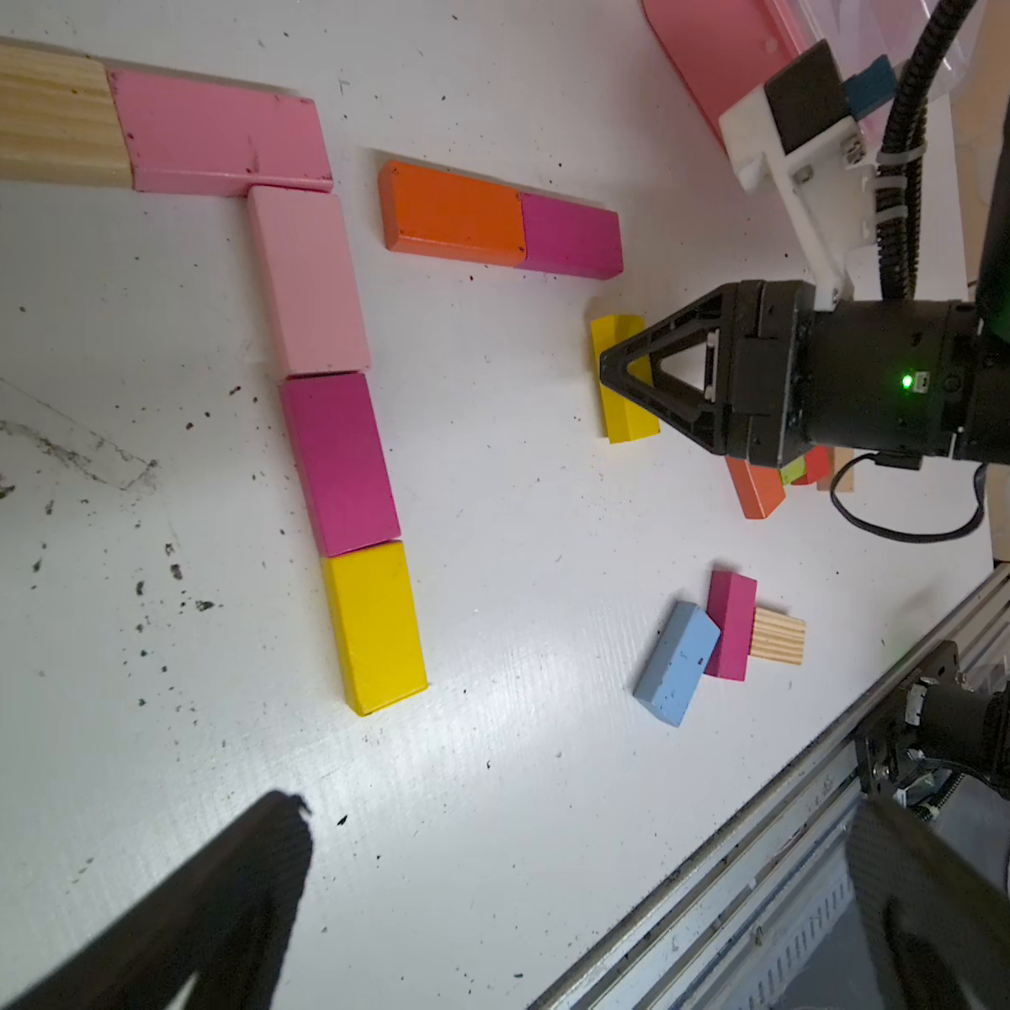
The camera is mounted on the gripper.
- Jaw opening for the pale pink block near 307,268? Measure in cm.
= 3.1
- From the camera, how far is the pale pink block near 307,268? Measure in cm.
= 20.1
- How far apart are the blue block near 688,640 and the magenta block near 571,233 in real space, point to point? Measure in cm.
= 21.0
